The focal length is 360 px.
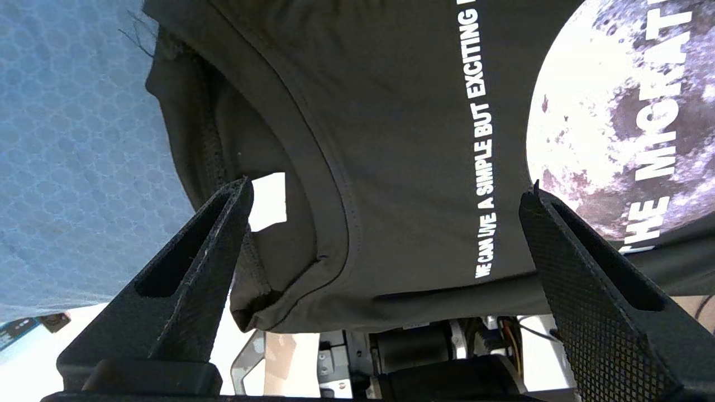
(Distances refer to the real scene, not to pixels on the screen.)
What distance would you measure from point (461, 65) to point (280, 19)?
0.256ft

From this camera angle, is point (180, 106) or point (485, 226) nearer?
point (180, 106)

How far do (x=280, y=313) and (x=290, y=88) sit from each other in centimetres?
13.8

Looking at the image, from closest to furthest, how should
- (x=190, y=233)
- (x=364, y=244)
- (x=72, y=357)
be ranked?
(x=72, y=357), (x=190, y=233), (x=364, y=244)

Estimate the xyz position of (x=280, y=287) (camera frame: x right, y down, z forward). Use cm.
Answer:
(-4.4, 4.7, 21.0)

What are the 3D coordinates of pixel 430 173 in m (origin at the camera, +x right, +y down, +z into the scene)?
(0.035, -0.016, 0.174)

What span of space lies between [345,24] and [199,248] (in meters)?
0.11

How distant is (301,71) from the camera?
0.492 feet

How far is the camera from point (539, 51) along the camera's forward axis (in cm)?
16.1

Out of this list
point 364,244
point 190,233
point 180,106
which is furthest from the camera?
point 364,244

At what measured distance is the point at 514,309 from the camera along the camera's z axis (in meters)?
0.23

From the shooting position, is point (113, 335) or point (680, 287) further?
point (680, 287)

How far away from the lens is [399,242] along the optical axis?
19.1 centimetres

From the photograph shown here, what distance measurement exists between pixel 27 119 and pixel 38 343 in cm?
95.2

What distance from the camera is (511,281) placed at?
0.22 meters

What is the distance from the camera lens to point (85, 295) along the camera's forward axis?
0.20m

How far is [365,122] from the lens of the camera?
0.531 feet

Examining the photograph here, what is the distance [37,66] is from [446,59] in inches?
6.56

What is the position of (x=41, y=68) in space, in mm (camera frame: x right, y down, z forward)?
(-126, -55, 145)

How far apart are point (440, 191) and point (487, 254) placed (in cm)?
5.1

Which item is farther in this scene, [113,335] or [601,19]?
[601,19]

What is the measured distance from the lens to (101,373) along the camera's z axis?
6.2cm

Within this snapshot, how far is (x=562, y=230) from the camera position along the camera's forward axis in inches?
3.87
